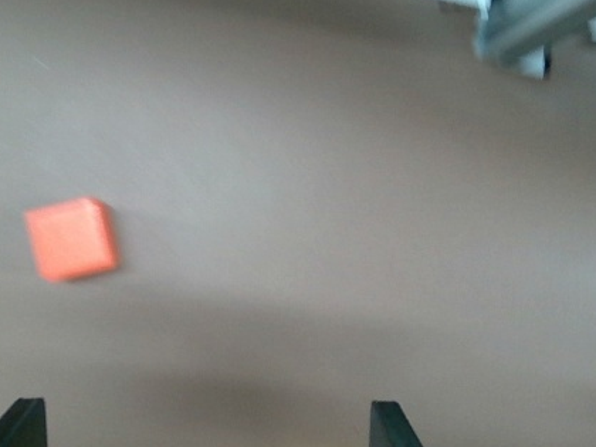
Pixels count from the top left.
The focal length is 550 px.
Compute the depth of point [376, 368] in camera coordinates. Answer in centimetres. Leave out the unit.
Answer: 47.0
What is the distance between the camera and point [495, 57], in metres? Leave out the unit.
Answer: 0.484
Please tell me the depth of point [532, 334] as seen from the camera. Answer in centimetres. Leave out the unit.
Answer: 49.8
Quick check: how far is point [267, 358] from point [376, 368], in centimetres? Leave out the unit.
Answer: 9.2
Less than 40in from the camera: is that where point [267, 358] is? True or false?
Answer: true
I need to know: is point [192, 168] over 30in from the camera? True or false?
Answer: false
